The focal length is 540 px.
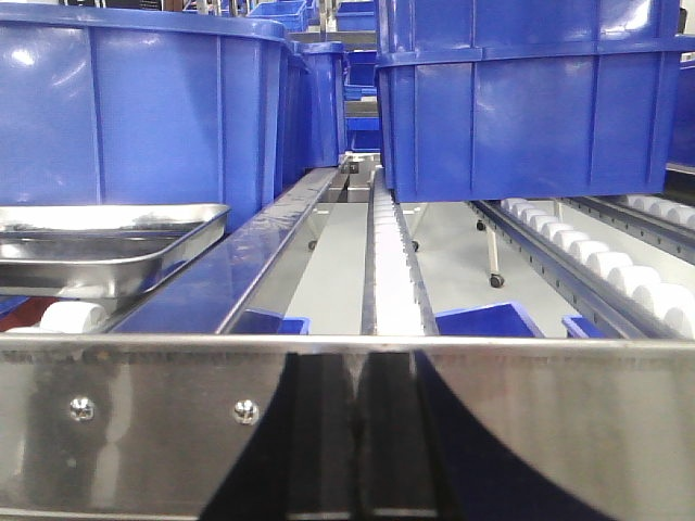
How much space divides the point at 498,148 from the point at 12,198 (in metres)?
0.498

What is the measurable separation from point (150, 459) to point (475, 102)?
0.552 metres

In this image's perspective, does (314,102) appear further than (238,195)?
Yes

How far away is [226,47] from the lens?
0.438 metres

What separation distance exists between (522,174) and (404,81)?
17.8cm

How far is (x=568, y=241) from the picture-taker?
50.0cm

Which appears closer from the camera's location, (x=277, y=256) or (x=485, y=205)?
(x=277, y=256)

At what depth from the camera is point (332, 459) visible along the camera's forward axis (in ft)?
0.255

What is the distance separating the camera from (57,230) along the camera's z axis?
430 millimetres

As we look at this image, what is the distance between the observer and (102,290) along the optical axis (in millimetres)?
289

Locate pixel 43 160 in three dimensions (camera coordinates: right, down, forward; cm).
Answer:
(-25.1, -6.9, 44.4)

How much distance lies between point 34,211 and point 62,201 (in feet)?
0.073

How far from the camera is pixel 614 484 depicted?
16.0 centimetres

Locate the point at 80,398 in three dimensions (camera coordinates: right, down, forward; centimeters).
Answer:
(-8.1, 4.8, 16.4)

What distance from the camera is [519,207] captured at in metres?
0.658

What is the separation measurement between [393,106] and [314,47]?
28.2 centimetres

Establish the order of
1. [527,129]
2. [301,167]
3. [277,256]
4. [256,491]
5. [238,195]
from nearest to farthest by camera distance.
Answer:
[256,491] → [277,256] → [238,195] → [527,129] → [301,167]

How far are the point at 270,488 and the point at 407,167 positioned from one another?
1.959 feet

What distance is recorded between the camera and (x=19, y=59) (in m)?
0.419

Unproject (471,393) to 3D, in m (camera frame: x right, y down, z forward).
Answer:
(0.038, 0.047, 0.166)

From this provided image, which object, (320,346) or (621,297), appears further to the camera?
(621,297)

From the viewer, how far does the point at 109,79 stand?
0.433 metres

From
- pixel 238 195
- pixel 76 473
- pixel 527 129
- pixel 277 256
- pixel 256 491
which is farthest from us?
pixel 527 129
